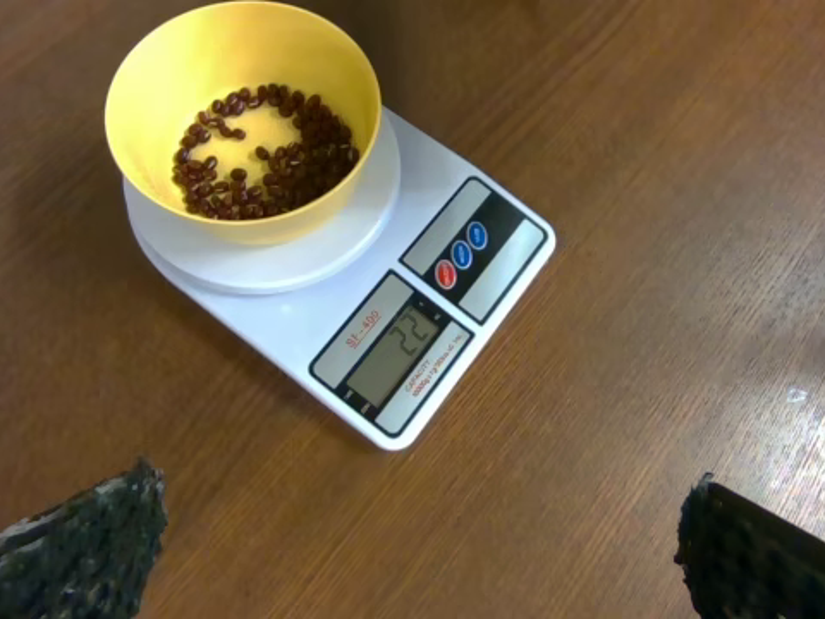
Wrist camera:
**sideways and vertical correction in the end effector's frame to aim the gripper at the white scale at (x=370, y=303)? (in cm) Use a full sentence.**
To line the gripper up with the white scale at (x=370, y=303) in its own frame, it should move 3 centimetres to the left and 5 centimetres down.

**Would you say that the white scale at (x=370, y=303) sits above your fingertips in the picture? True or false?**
True.

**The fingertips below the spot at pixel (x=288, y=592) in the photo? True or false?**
False.

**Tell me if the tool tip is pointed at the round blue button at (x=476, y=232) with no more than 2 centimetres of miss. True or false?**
False

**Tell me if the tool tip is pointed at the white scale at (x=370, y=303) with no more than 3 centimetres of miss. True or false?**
False

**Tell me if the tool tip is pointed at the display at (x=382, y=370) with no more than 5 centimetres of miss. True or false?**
False

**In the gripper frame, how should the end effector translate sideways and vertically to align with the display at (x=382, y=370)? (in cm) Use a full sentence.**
Aligning the claw with the display at (x=382, y=370) in the gripper's own frame takes 2 centimetres to the left and 8 centimetres down.

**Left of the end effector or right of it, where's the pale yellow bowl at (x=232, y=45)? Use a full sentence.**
To line up with the pale yellow bowl at (x=232, y=45), the gripper must shift left.

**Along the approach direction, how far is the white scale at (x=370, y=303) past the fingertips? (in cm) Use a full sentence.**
The gripper's remaining advance to be level with the white scale at (x=370, y=303) is 19 centimetres.

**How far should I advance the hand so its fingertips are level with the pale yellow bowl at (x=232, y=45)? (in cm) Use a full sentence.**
Along where the gripper points, the separation between its tips and the pale yellow bowl at (x=232, y=45) is 24 centimetres.

